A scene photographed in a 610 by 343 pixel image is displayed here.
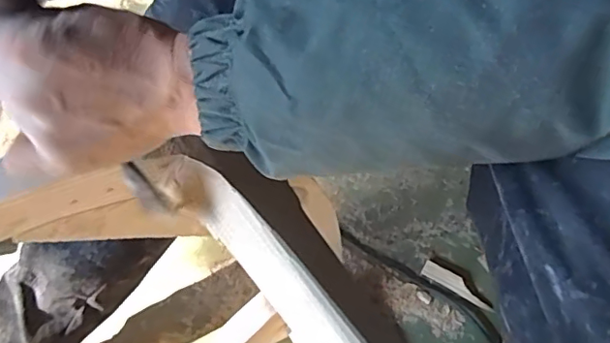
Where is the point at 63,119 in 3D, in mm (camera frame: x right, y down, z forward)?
(-124, -27, 278)

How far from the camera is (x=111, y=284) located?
0.61 meters

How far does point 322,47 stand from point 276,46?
2.2 cm

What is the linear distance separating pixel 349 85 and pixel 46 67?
14.9 cm

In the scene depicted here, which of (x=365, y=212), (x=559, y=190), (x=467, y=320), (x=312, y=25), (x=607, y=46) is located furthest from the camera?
(x=365, y=212)

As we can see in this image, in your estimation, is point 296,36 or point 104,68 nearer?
point 296,36

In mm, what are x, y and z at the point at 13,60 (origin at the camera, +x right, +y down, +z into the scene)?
(-142, -54, 263)

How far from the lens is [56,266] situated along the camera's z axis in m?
0.58

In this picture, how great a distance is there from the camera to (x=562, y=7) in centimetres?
20.8

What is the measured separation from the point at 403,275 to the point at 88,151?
61.2 cm

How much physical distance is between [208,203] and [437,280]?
20.34 inches

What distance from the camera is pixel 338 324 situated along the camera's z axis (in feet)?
1.02

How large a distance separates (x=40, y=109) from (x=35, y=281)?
39.2cm

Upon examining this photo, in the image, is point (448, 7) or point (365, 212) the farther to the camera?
point (365, 212)

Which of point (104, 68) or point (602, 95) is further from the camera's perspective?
point (104, 68)

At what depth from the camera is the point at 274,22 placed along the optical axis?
0.800ft

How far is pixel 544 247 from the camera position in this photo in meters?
0.27

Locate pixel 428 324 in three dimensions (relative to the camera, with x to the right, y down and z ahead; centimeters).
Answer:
(17.8, 21.9, 78.0)

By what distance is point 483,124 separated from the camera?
232 mm

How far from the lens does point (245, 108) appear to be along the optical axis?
257 millimetres

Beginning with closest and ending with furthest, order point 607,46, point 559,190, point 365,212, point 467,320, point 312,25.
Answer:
point 607,46, point 312,25, point 559,190, point 467,320, point 365,212

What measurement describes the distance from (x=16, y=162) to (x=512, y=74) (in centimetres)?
26.1

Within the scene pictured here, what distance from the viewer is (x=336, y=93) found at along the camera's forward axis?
0.24 m
